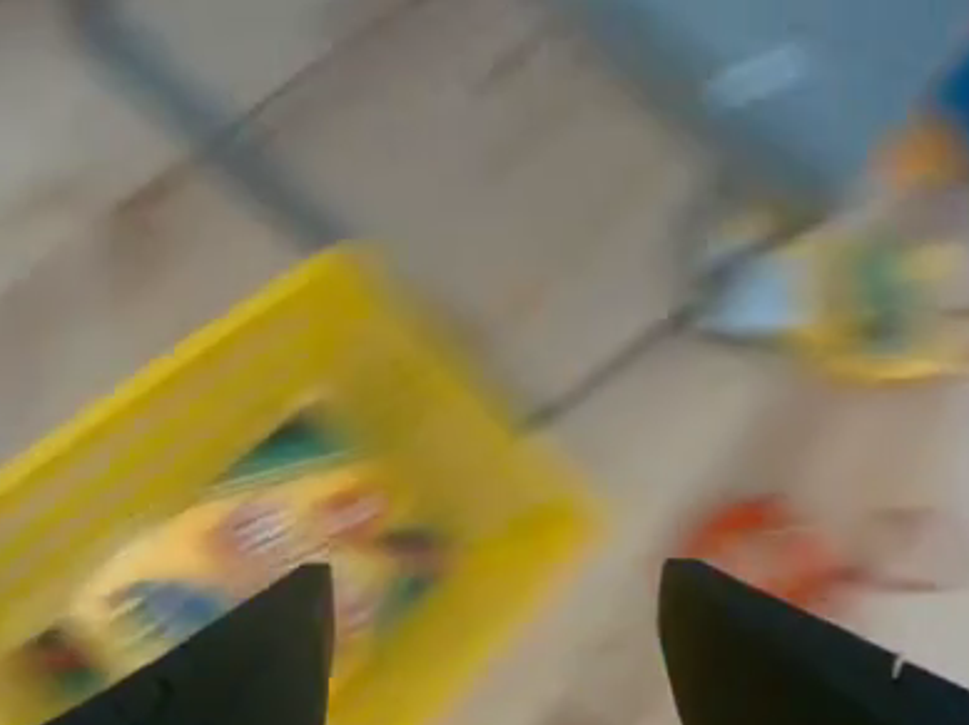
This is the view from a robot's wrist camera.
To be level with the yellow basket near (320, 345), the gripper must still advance 15cm.
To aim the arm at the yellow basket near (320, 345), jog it 5cm to the left and 0cm up.
